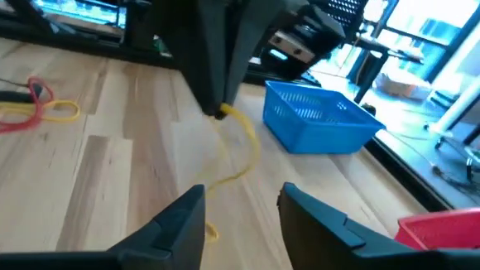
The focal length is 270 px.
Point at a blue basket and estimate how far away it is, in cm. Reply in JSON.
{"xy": [319, 123], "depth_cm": 32.4}
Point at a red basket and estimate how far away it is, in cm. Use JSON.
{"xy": [448, 229], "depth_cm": 24.8}
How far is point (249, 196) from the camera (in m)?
0.271
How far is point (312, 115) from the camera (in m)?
0.459
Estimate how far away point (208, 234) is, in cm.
22.1
